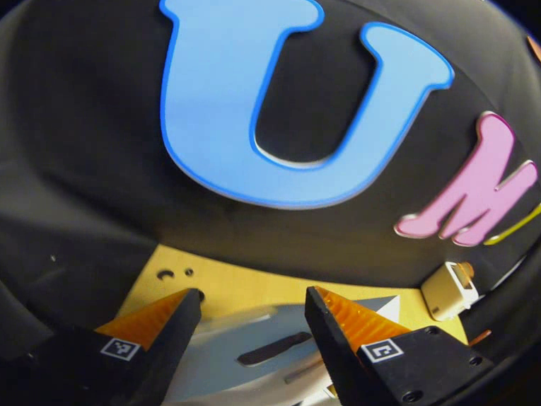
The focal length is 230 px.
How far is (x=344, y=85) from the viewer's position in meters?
0.211

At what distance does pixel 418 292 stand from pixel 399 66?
0.865 metres

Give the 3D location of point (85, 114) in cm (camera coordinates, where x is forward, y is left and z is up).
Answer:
(22.1, 26.4, 14.6)

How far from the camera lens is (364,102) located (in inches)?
8.79

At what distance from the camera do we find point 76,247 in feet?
1.390

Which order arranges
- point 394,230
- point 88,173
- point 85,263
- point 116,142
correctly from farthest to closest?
point 85,263 > point 394,230 > point 88,173 > point 116,142

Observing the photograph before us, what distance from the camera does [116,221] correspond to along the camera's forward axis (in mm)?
417

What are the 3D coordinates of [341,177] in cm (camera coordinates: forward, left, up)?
(30.3, -9.9, 4.0)

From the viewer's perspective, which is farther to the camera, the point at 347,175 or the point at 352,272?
the point at 352,272

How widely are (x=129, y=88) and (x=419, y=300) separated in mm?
1032

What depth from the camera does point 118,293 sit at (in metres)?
0.497

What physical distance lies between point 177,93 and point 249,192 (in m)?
0.182

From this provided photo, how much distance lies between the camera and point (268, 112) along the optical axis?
23.9 cm

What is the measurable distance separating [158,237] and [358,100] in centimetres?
49.1

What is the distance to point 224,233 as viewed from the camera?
1.394 ft

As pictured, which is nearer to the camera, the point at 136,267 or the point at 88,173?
the point at 88,173

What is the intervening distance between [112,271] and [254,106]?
2.156ft

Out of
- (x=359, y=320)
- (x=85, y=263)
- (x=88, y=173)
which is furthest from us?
(x=85, y=263)

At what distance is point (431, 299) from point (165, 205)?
90.2cm

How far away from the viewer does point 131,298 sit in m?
0.414

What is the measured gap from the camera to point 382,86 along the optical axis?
0.677 feet

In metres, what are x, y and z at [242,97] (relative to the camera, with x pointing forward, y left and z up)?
(0.224, 0.030, 0.133)

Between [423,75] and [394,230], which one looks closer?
[423,75]
